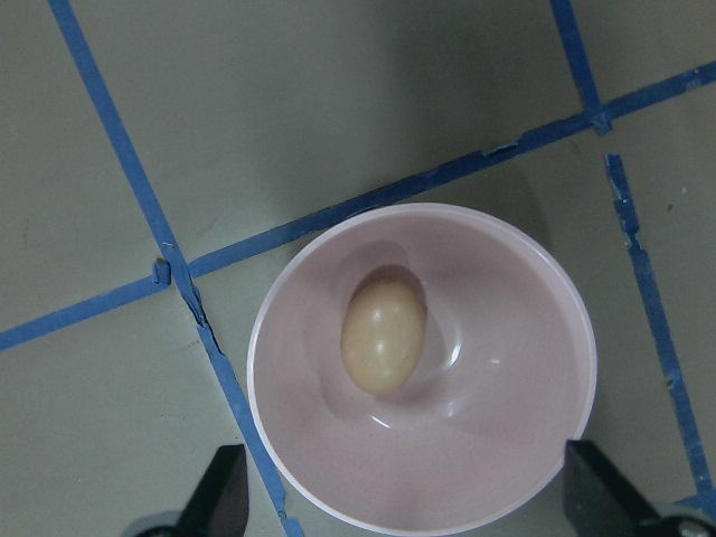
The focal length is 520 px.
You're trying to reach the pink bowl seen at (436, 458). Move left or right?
right
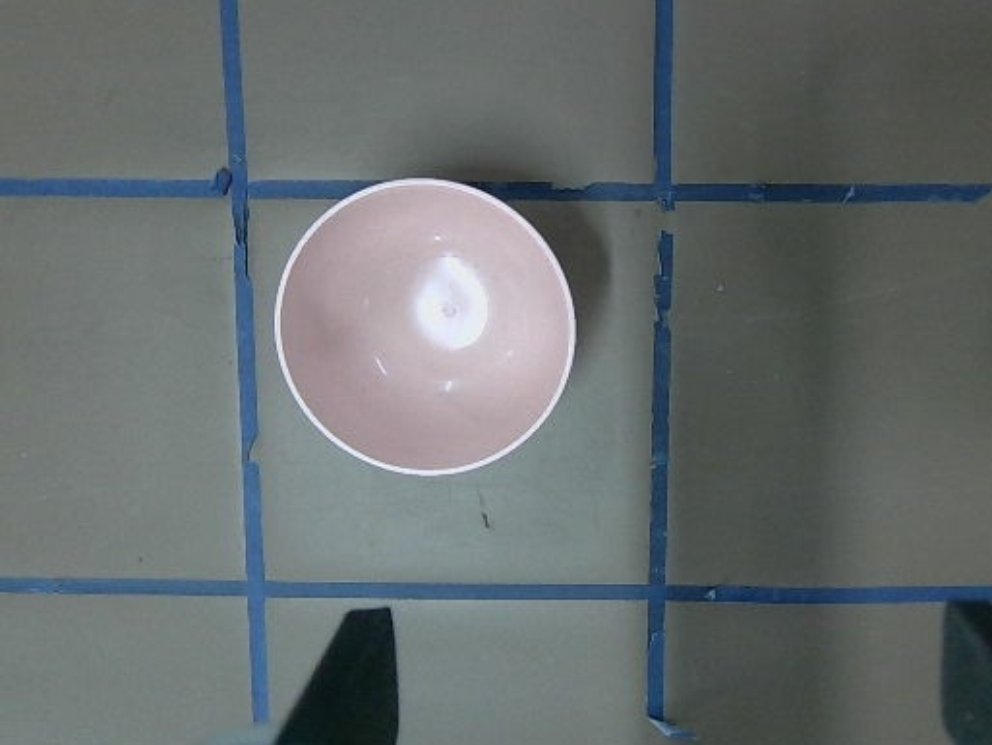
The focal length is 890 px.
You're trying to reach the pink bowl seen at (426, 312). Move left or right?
left
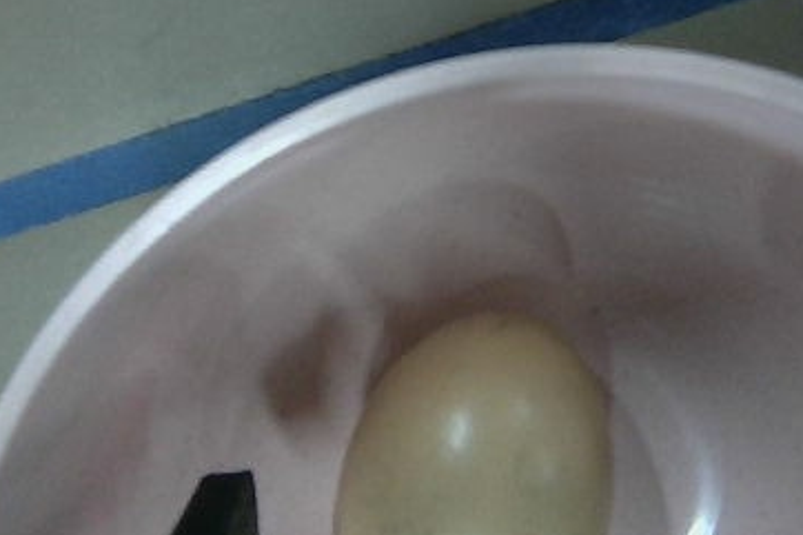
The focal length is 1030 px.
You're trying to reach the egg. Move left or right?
left
